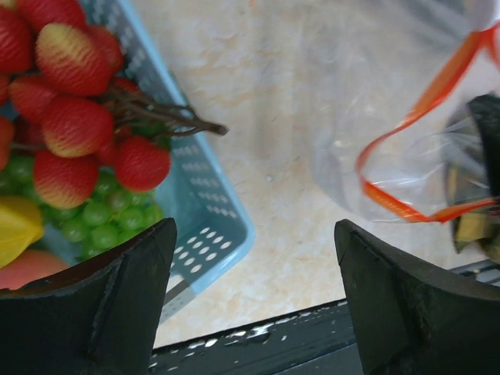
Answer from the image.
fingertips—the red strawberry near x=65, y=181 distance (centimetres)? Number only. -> 12.8
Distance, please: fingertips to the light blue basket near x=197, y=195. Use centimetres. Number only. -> 15.3
